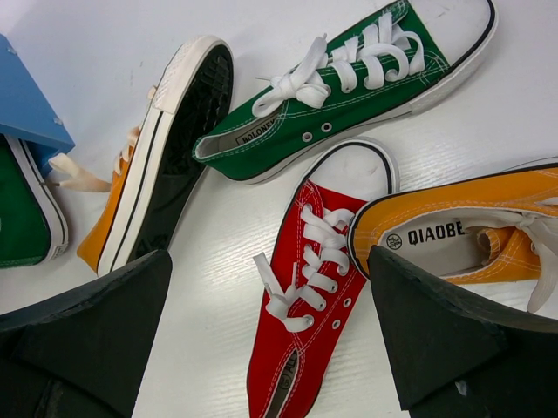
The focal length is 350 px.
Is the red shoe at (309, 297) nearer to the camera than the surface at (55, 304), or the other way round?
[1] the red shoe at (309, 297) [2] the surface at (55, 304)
2

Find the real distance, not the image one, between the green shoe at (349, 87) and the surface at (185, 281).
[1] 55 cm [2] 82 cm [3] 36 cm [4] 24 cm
4

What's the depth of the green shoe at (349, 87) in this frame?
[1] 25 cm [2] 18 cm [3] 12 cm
1

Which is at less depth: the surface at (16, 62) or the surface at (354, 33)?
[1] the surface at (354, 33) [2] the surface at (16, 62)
1

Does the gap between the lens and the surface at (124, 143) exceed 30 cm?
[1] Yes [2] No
1

